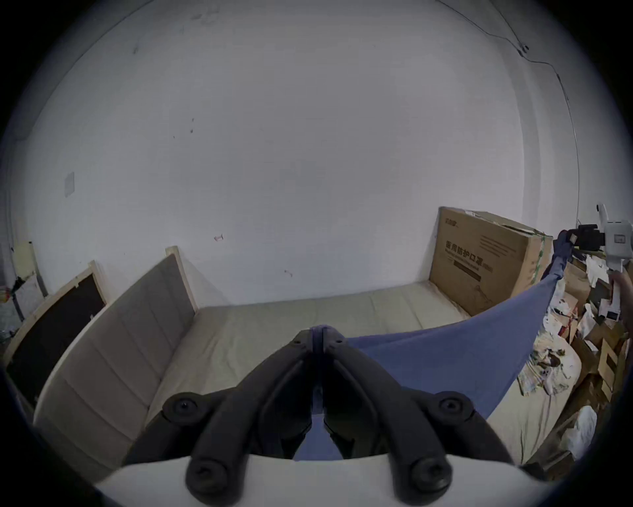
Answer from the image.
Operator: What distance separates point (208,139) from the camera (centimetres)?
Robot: 66.1 centimeters
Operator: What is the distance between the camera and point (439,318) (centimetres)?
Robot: 76.7 centimeters
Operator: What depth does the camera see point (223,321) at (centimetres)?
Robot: 83.5 centimeters
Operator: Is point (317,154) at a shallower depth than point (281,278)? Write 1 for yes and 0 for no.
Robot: 1
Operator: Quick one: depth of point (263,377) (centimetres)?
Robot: 6.1 centimeters
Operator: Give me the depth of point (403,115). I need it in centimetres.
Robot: 71.9 centimeters
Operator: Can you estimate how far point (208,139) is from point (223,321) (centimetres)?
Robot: 88.5 centimeters
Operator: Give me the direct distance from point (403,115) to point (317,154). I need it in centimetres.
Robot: 51.4 centimeters
